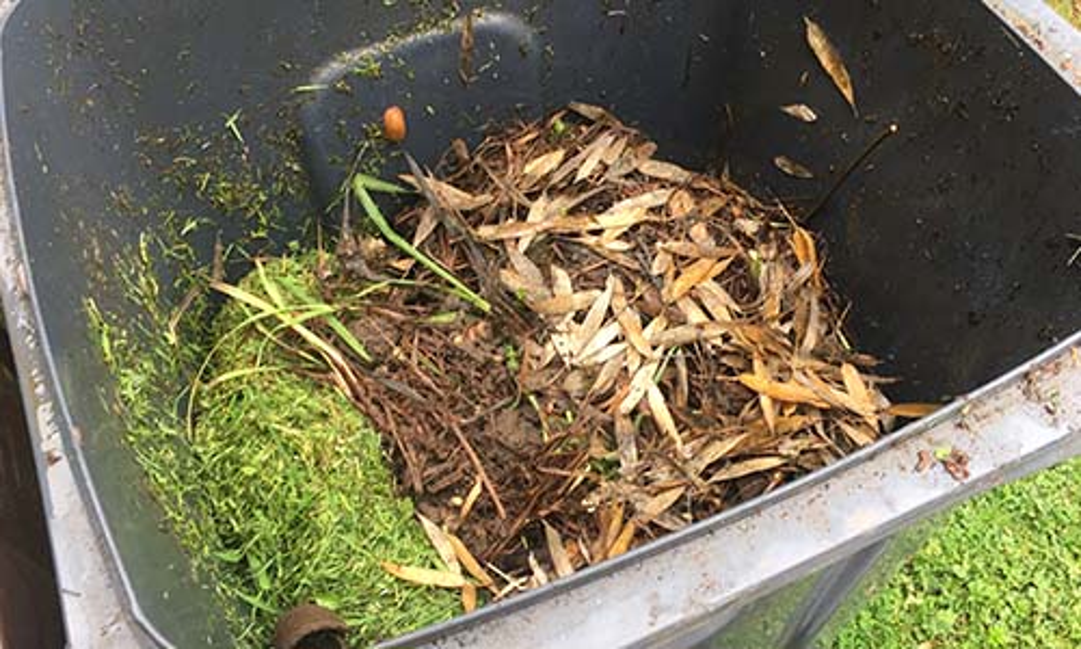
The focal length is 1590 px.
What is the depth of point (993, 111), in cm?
87.2
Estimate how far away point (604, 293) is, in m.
1.007
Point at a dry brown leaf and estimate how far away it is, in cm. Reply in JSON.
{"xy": [831, 61], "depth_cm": 95.9}
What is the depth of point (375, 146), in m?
1.011
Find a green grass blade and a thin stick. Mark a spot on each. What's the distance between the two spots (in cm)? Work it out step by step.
Green grass blade: at (414, 252), depth ≈ 100.8 cm
Thin stick: at (478, 470), depth ≈ 94.2 cm
Gap in the image plane ≈ 13.9 cm
Depth gap = 100.8 - 94.2 = 6.6 cm
Straight-line distance = √(gap in the image plane² + depth gap²) = √(13.9² + 6.6²) = 15.4 cm
